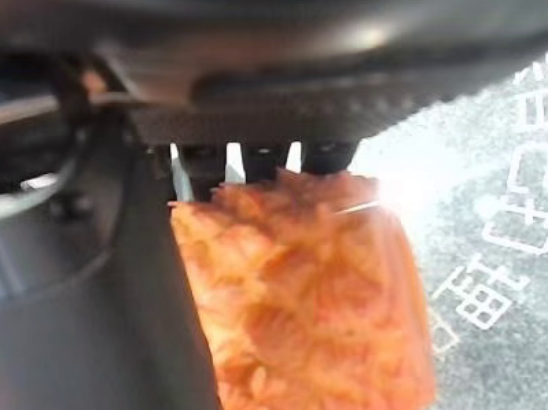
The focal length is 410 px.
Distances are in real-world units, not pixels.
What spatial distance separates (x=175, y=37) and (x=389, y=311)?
0.250 ft

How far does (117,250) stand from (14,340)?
0.053 feet

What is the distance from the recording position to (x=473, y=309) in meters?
0.165

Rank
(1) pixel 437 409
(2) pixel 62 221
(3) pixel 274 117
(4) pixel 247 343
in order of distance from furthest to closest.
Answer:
(1) pixel 437 409 → (4) pixel 247 343 → (3) pixel 274 117 → (2) pixel 62 221

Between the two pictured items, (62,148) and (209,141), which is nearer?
(62,148)

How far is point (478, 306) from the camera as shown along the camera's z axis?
164 mm

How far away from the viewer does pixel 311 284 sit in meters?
0.101

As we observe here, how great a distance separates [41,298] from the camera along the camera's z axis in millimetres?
43

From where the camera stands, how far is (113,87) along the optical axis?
54mm

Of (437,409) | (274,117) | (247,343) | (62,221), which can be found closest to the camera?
(62,221)

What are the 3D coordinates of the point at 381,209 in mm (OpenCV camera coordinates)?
(27, 1, 111)

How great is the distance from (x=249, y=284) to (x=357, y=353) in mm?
30

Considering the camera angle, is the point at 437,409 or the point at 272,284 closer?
the point at 272,284

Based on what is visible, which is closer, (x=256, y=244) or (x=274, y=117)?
(x=274, y=117)

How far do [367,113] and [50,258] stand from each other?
51 mm

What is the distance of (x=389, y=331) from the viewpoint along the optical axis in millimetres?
97

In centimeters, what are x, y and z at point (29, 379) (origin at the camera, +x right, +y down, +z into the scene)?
(-3.1, 2.2, 4.7)

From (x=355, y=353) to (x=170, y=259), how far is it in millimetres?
57

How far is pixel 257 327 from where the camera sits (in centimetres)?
9.7

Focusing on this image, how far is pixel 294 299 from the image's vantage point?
10.0 cm

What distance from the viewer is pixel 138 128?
66 mm

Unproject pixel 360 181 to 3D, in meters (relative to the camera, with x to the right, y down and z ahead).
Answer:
(0.022, -0.006, 0.115)

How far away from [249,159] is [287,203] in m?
0.016
